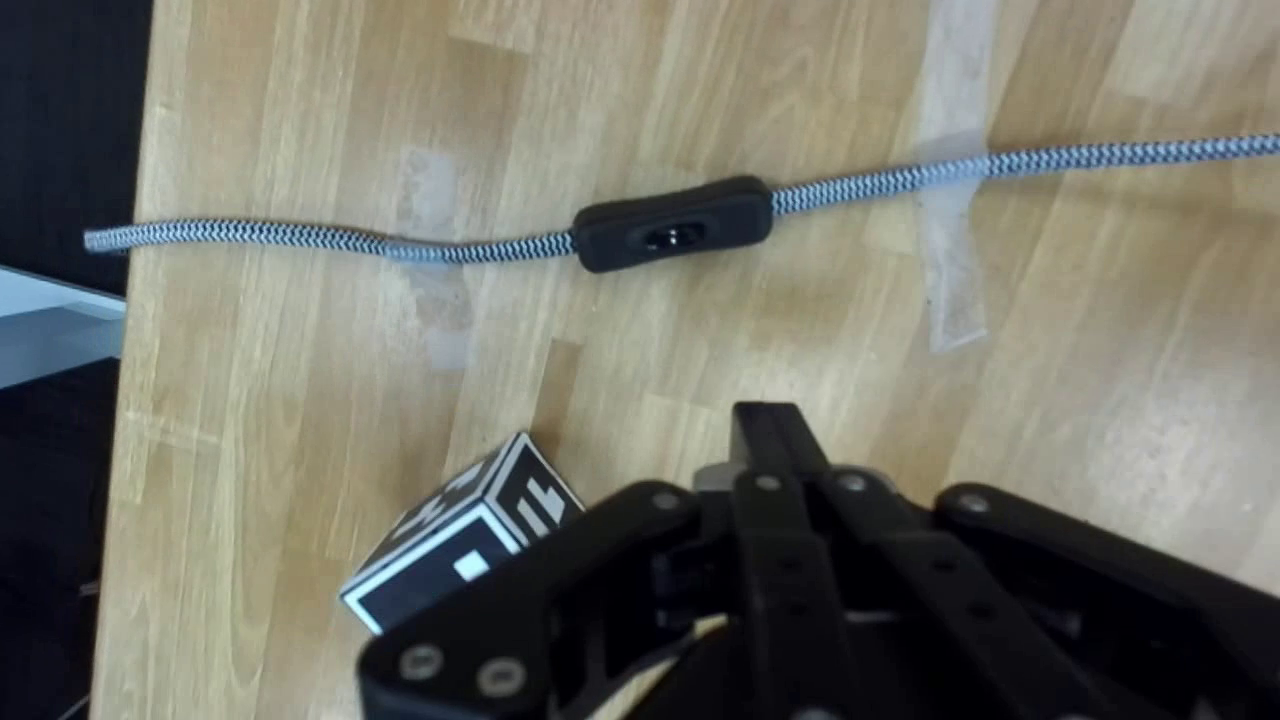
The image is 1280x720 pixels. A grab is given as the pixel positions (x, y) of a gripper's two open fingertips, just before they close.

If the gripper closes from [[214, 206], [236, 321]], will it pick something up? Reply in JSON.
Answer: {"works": false, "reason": "off_balance"}

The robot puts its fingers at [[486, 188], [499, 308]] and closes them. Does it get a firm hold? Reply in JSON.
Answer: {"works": true}

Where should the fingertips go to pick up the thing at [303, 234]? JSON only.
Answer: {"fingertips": [[505, 213], [529, 283]]}

